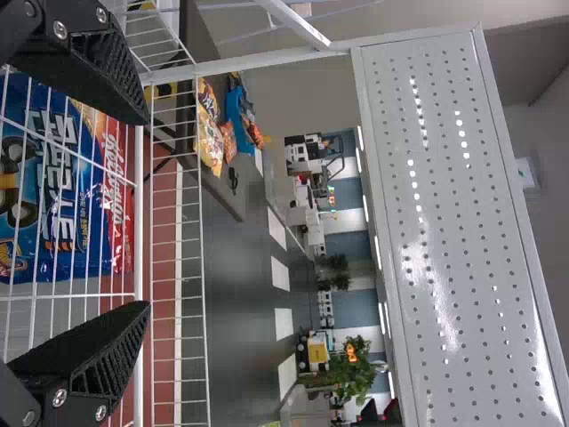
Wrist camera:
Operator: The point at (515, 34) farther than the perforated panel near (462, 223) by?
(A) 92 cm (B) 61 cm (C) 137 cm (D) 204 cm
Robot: (C) 137 cm
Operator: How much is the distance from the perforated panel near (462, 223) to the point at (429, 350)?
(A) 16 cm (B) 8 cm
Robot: (A) 16 cm
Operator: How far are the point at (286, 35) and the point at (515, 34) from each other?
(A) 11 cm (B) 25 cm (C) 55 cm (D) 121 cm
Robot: (D) 121 cm
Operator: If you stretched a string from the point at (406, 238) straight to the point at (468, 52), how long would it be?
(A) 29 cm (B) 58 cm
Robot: (A) 29 cm
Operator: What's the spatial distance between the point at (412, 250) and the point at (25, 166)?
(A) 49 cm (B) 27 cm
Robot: (A) 49 cm
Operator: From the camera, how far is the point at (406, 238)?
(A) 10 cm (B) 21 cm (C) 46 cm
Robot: (C) 46 cm
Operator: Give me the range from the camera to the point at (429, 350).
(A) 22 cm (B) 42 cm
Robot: (B) 42 cm
